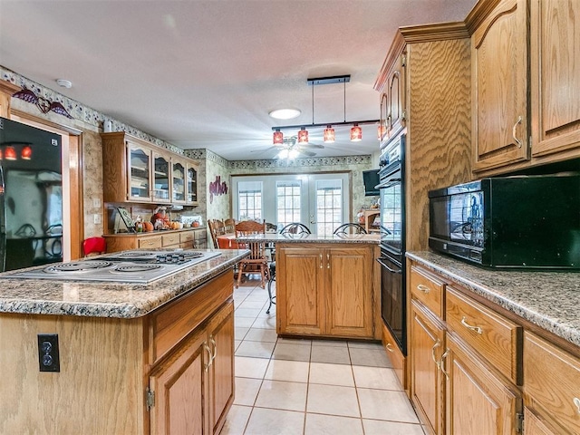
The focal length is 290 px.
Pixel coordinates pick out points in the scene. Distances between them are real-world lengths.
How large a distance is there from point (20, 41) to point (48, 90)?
0.94 meters

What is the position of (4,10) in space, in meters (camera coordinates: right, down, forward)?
(-1.68, -1.22, 1.70)

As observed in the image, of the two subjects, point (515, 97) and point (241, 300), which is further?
point (241, 300)

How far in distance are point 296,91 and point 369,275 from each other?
1.93m

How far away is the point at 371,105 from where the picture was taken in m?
3.38

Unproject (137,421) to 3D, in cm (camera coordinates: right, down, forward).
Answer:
(-41, 55, 78)

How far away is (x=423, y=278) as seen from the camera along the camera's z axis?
1.39 m

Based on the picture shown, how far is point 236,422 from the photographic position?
5.02ft

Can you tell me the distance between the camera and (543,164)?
3.72 ft

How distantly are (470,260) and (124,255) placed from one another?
5.47 ft

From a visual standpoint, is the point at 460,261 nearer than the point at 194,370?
No

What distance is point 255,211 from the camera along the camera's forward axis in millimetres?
6551

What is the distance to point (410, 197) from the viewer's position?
1.67m

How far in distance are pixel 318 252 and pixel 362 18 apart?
166 centimetres

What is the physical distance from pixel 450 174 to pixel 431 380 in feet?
3.49

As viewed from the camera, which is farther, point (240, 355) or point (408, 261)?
point (240, 355)

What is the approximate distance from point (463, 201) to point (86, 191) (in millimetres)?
3732

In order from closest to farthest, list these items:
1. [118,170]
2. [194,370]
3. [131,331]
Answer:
[131,331], [194,370], [118,170]

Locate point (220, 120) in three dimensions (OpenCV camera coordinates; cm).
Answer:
(-91, -127, 377)

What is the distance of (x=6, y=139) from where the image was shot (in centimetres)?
187

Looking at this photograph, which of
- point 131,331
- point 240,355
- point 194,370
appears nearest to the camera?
point 131,331

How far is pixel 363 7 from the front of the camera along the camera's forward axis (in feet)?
5.65

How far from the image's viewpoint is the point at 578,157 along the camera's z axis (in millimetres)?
985
